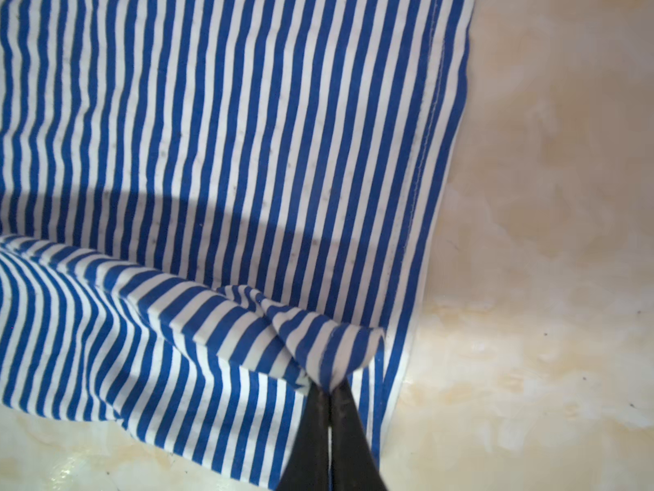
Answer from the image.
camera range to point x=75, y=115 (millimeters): 137
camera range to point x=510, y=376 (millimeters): 135
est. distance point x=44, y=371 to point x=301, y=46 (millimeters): 213
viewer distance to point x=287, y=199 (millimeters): 131
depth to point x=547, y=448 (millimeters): 138
